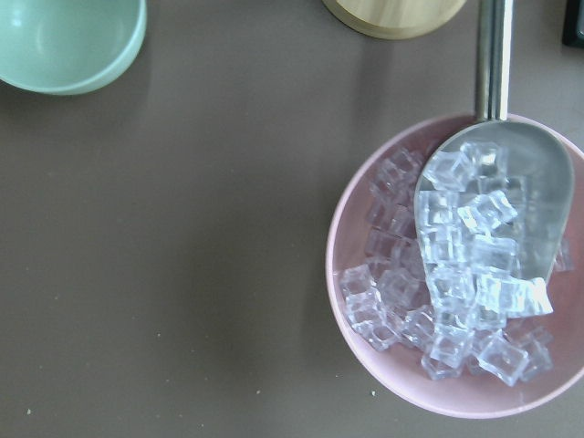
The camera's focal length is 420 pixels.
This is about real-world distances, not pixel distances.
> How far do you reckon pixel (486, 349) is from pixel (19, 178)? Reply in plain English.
Looks like 39.0 centimeters.
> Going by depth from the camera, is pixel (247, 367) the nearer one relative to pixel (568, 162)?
no
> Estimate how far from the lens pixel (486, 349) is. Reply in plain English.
28.6 centimeters from the camera.
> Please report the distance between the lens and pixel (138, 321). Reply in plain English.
I'd estimate 35.8 centimeters.
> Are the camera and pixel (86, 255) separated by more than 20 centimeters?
yes
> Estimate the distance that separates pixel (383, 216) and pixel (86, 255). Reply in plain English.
Around 25.1 centimeters.
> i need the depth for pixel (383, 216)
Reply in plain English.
It's 33.6 centimeters away.
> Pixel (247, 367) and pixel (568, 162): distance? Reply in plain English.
They're about 28.3 centimeters apart.
